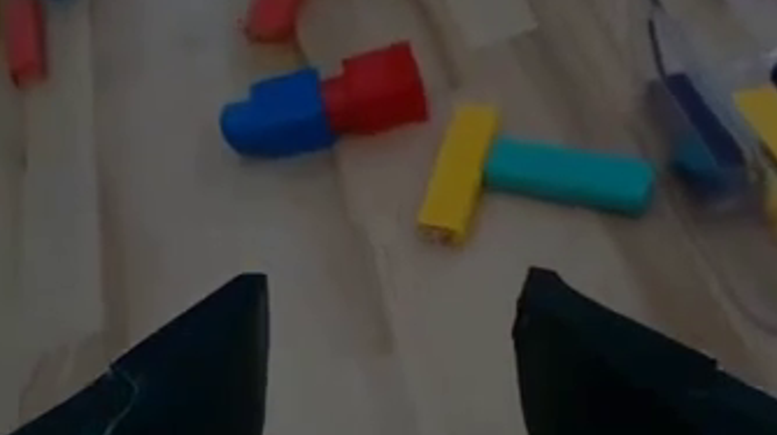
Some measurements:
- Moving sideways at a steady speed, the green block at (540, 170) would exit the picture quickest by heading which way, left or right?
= right
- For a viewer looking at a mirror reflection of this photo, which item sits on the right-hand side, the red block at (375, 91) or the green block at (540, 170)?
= the red block
